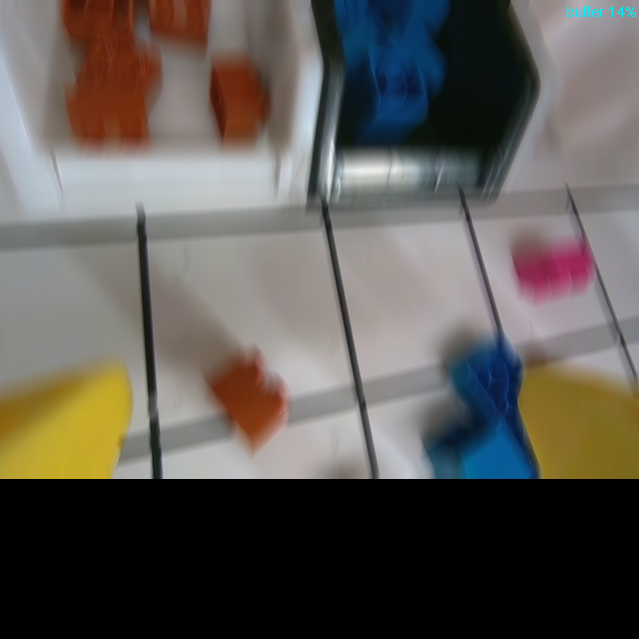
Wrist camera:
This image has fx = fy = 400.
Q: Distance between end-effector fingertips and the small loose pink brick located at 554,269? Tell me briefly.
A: Distance is 19.9 cm.
